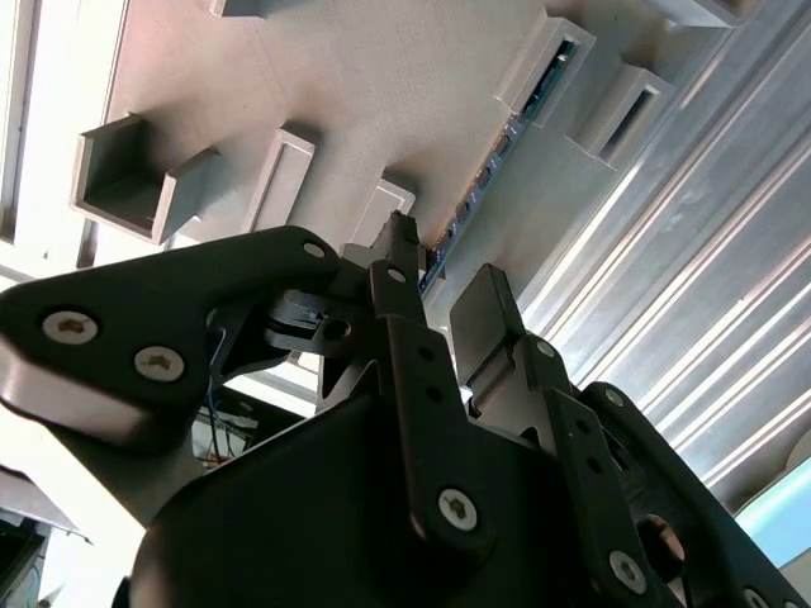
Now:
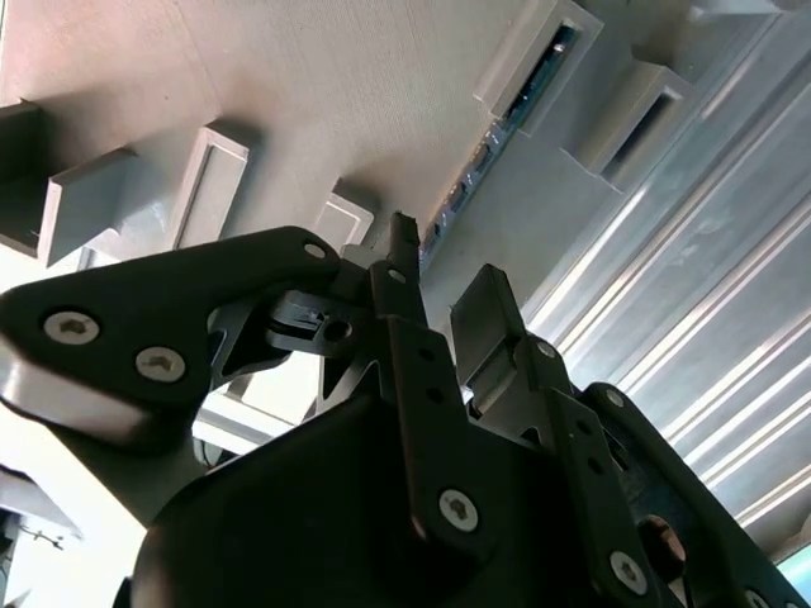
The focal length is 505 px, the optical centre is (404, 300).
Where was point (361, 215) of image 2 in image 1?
[405, 196]
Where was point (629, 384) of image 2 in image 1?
[630, 338]
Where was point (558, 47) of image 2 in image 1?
[561, 57]
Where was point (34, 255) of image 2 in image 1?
[149, 235]
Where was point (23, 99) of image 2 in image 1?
[131, 112]
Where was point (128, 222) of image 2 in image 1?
[209, 210]
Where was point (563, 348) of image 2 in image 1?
[570, 311]
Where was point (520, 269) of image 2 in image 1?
[533, 240]
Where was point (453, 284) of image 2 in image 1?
[479, 253]
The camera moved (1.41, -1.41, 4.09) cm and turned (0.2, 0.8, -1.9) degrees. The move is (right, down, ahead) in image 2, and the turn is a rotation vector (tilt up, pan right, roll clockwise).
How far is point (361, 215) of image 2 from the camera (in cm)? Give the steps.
Match in image 1: (405, 196)
Lens distortion: small
Corrected for the turn = (405, 196) rotated by (-0.2, -0.8, 1.9) degrees = (401, 198)
Disparity in x = 401 − 361 = 40 px
Pixels from centre = 401 − 404 = -3 px
Depth = (focal length × move right − pixels from centre × move ahead) / disparity = (505 × 1.41 − (-3) × 4.09) / 40 = (712.05 − (-12.27)) / 40 = 724.32 / 40 = 18.1 cm
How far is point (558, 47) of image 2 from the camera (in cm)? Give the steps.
Match in image 1: (561, 57)
Lens distortion: small
Corrected for the turn = (561, 57) rotated by (-0.2, -0.8, 1.9) degrees = (561, 65)
Disparity in y = 65 − 47 = 18 px
Pixels from centre = 65 − 300 = -235 px
Depth = (focal length × move down − pixels from centre × move ahead) / disparity = (505 × (-1.41) − (-235) × 4.09) / 18 = (-712.05 − (-961.15)) / 18 = 249.1 / 18 = 13.8 cm
